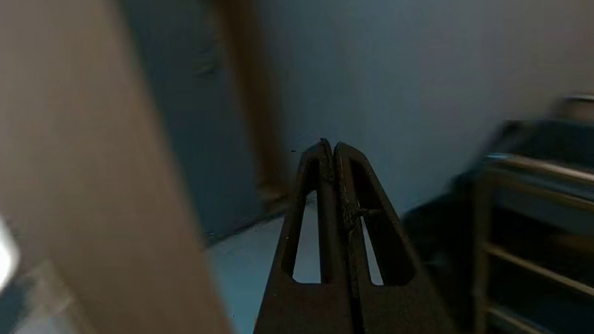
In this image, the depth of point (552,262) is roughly 4.1 feet.
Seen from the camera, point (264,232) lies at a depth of 7.5 feet.
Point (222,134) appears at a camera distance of 7.3 feet.
